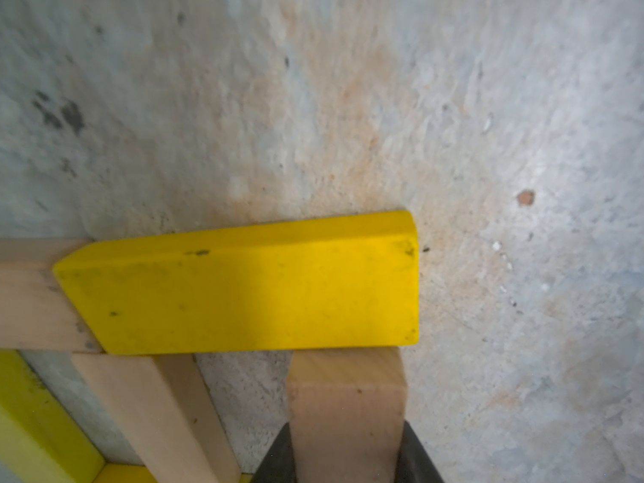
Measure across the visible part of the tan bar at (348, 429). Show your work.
True size: about 3.0 cm
Edges: (290, 429), (403, 429)
Size in pixels = 403 - 290 = 113 px
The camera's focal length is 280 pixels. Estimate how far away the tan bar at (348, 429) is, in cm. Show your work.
Depth = focal length * true size / size in pixels = 280 * 3.0 / 113 = 7.4 cm
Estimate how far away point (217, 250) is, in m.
0.064
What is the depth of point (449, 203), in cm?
6.6
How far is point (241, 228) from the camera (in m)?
0.071
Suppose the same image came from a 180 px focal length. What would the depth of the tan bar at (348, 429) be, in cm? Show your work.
Depth = focal length * true size / size in pixels = 180 * 3.0 / 113 = 4.8 cm
